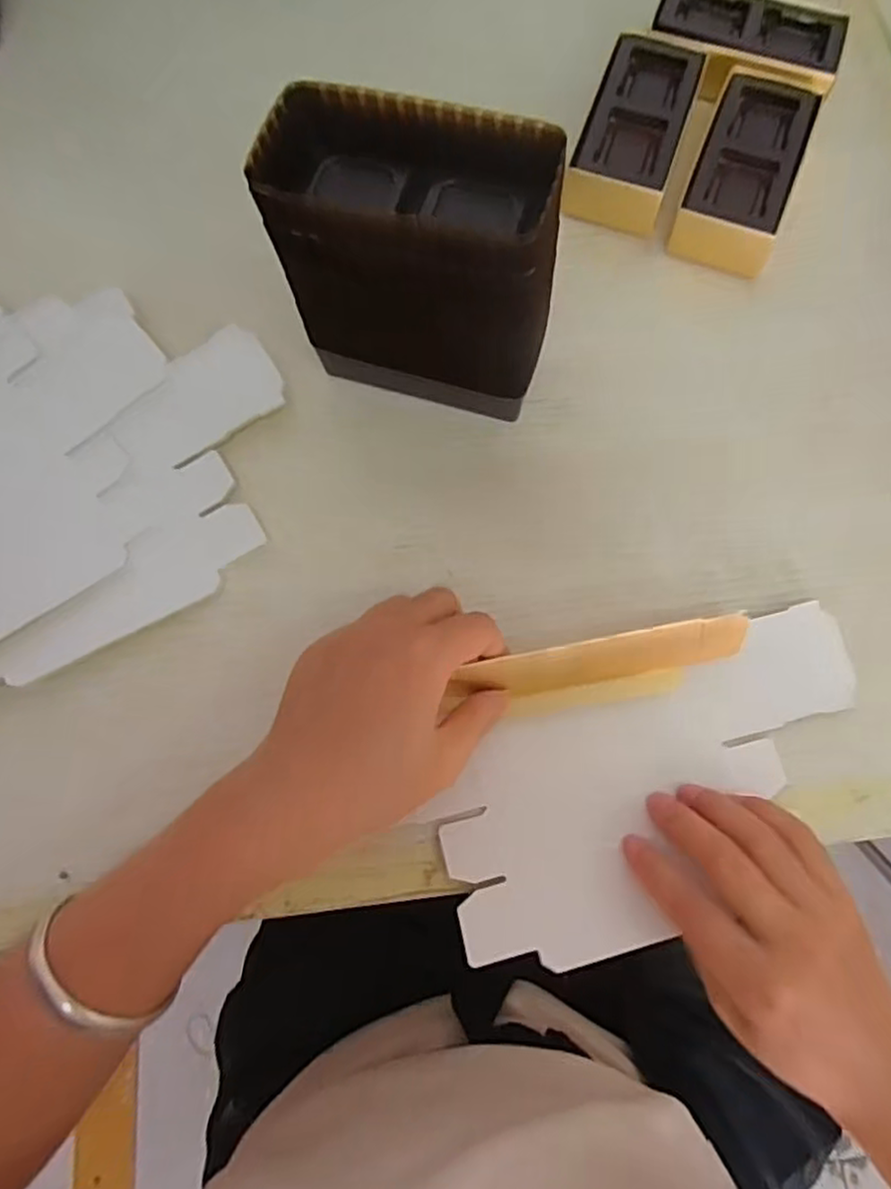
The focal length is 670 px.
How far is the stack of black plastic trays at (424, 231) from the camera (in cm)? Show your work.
Opposite edges: (407, 94), (407, 396)
Physical span ≈ 13.9 cm
Span in pixels = 396 - 94 = 302 px
Depth = focal length · physical span / span in pixels = 670 · 13.9 / 302 = 30.8 cm
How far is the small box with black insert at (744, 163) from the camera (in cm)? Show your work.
Opposite edges: (775, 81), (711, 268)
Physical span ≈ 11.5 cm
Span in pixels = √((775 - 711)² + (268 - 81)²) = 198 px
Depth = focal length · physical span / span in pixels = 670 · 11.5 / 198 = 38.9 cm
